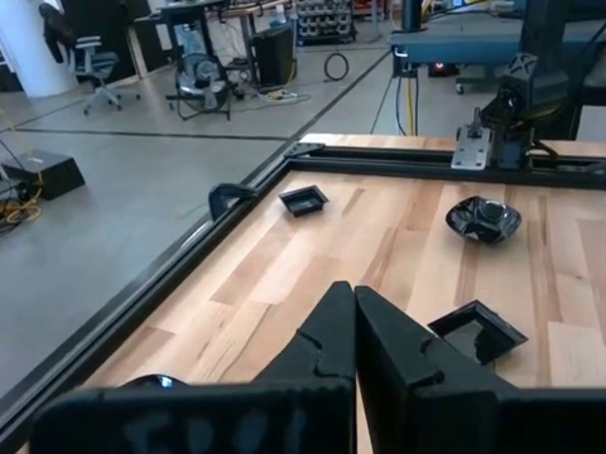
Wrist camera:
1. Check the distance from my fingertips to the square plate seen at <476, 331>. Tell me briefly.
From the end effector fingertips to the square plate seen at <476, 331> it is 12.0 inches.
